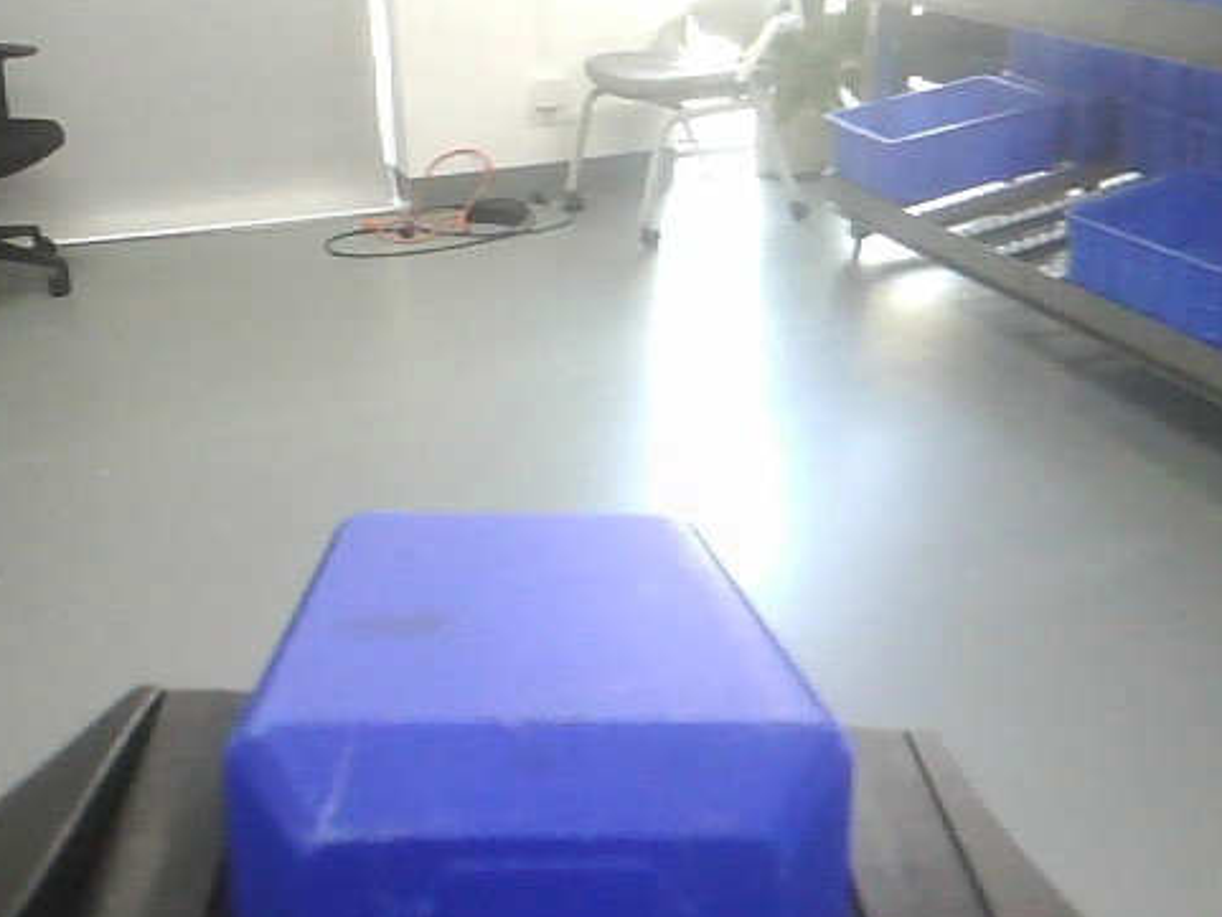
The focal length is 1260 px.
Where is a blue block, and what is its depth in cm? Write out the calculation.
Position in the image: (544, 781)
Edges: (232, 854), (847, 854)
Size in the image = 847 − 232 = 615 px
Actual size ≈ 4.1 cm
Distance = focal length × actual size / size in the image = 1260 × 4.1 / 615 = 8.4 cm
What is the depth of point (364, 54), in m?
3.857
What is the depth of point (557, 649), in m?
0.098
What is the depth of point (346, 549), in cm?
12.3
